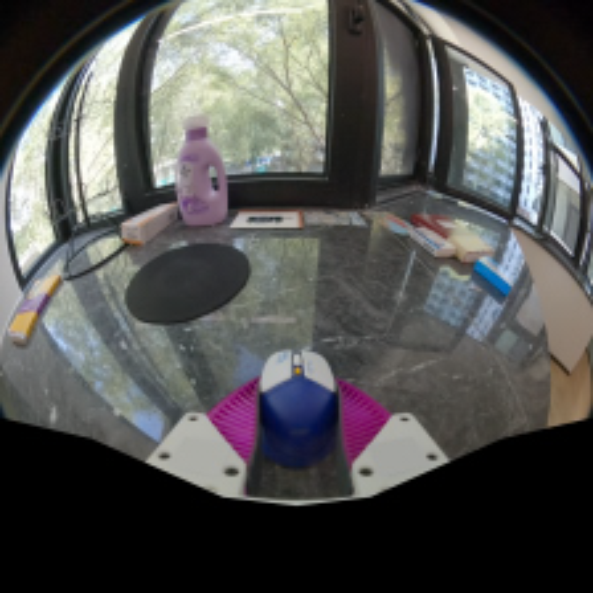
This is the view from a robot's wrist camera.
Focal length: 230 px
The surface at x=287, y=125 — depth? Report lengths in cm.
Roughly 49.8 centimeters from the viewpoint.
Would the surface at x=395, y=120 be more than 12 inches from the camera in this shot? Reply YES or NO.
YES
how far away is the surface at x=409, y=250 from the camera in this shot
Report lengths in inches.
I'd estimate 16.8 inches.
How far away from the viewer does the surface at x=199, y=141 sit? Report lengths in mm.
385 millimeters, roughly.
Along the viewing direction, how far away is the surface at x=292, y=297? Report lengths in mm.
Depth: 304 millimeters.
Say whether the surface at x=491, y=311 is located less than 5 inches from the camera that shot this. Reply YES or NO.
NO
